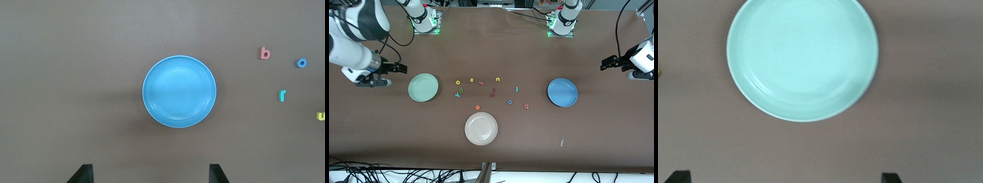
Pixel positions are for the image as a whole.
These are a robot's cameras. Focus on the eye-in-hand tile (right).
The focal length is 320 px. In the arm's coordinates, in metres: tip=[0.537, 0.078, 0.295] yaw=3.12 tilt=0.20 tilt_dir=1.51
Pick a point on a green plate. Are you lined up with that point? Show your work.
Green plate: pixel (802, 50)
Where the gripper would land: (802, 40)
Error right in the picture ≈ 0.000 m
Error up in the picture ≈ -0.014 m
Picture right, in the arm's axes = (cos(yaw), sin(yaw)) = (cos(3.12), sin(3.12)) = (-1.000, 0.022)
Picture up, in the arm's axes = (-sin(yaw), cos(yaw)) = (-0.022, -1.000)
Move = error right × picture right + error up × picture up = 0.000 × (-1.000, 0.022) + (-0.014) × (-0.022, -1.000) = (0.000, 0.014) m
Target = tip + move = (0.537, 0.078) + (0.000, 0.014) = (0.537, 0.092) m
Distance to move = √(0.000² + 0.014²) = 0.014 m
Lined up (within 0.02 m)? 0.014 < 0.02, so yes
